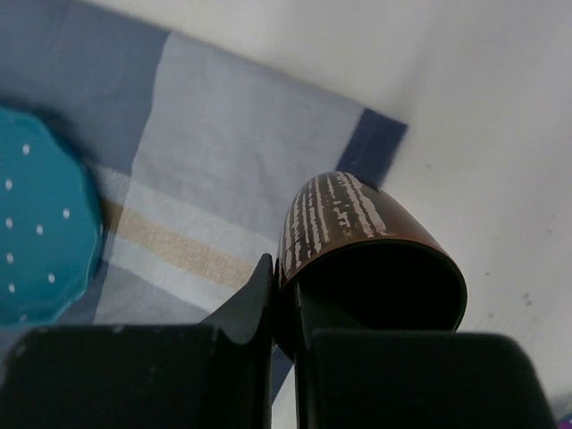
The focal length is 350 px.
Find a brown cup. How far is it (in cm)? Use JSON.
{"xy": [352, 246], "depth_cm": 10.5}
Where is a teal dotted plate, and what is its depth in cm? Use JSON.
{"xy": [50, 216], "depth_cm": 29.5}
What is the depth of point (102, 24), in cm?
25.9
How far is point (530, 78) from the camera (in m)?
0.22
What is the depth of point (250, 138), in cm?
25.7
